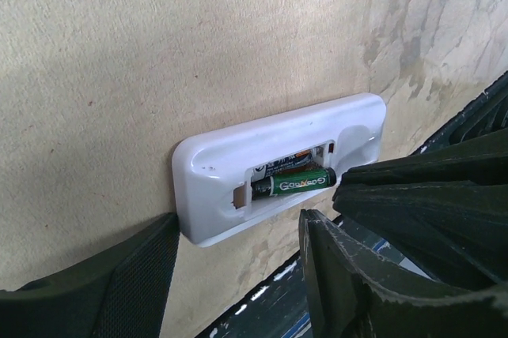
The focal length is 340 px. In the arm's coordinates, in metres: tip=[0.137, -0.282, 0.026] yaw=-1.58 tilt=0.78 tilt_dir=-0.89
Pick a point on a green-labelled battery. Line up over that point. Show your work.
Green-labelled battery: pixel (318, 179)
Where the gripper would land: (243, 215)
Error right in the image ≈ 0.039 m
Error up in the image ≈ 0.008 m
Image right, in the arm's axes = (cos(yaw), sin(yaw)) = (cos(-1.58), sin(-1.58)) = (-0.009, -1.000)
Image up, in the arm's axes = (-sin(yaw), cos(yaw)) = (1.000, -0.009)
Move = error right * image right + error up * image up = 0.039 * (-0.009, -1.000) + 0.008 * (1.000, -0.009) = (0.008, -0.039) m
New position = tip + move = (0.137, -0.282) + (0.008, -0.039) = (0.145, -0.321) m
Distance to move = sqrt(0.008^2 + (-0.039)^2) = 0.040 m
Lined up already (within 0.02 m)? 0.040 >= 0.02, so no
